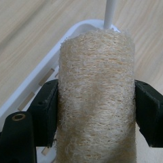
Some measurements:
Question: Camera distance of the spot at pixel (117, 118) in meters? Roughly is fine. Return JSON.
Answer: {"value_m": 0.06}

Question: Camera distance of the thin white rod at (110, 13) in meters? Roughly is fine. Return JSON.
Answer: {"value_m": 0.13}

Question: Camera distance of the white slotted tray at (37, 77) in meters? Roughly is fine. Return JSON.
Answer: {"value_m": 0.15}

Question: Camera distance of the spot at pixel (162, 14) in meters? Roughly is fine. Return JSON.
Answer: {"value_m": 0.18}

